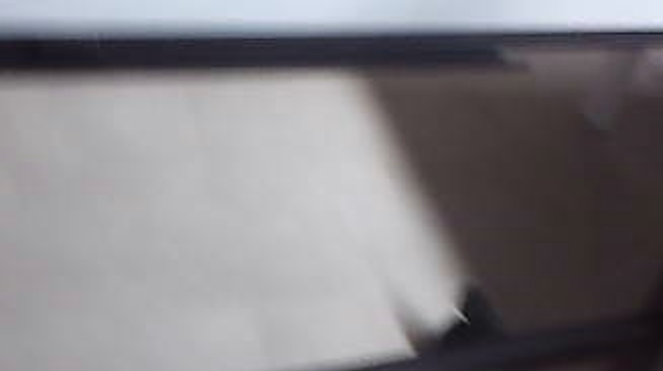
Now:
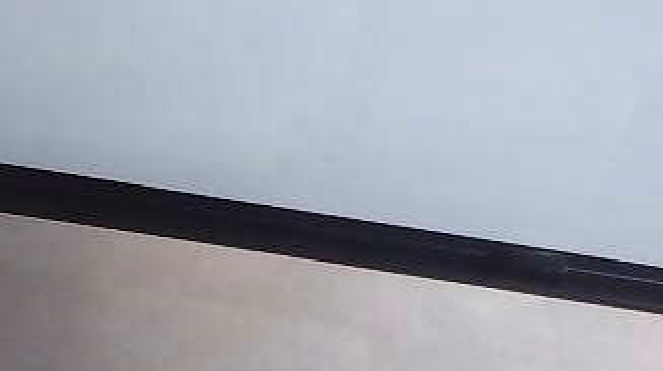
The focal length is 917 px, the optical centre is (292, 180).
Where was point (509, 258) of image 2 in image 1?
[53, 54]
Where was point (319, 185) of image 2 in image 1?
out of view
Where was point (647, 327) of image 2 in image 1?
[284, 111]
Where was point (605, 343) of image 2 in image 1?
[248, 133]
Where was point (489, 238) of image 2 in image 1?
[26, 36]
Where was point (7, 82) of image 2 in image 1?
out of view
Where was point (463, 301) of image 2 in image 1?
[107, 120]
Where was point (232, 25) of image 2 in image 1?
out of view
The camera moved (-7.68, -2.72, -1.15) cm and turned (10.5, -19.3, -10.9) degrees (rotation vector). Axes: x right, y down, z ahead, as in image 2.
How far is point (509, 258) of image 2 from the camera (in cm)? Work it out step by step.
Same point in image 1: (53, 54)
Lens distortion: small
Without the rotation = (53, 54) rotated by (-10.5, 19.3, 10.9) degrees = (378, 212)
Disparity in x = 378 - 509 = -131 px
Pixels from centre = 378 - 292 = 86 px
Depth = (focal length * move right - pixels from centre * move ahead) / disparity = (917 * (-7.68) - 86 * (-1.15)) / (-131) = (-7042.56 - (-98.9)) / (-131) = -6943.66 / (-131) = 53.0 cm
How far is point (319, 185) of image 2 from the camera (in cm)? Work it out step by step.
Same point in image 1: out of view, so can't triangulate
Depth: about 52.3 cm
